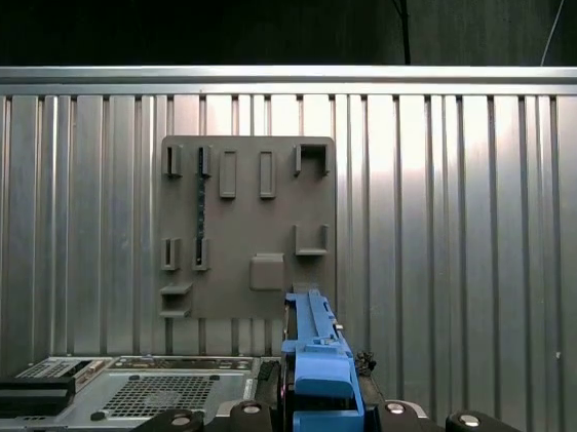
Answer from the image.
camera depth of the computer case at [147, 383]: 39.6 cm
point [552, 386] depth estimate: 49.3 cm
the disk at [315, 369] observed depth: 12.6 cm
the ribbed aluminium table at [474, 267] z-depth: 49.3 cm
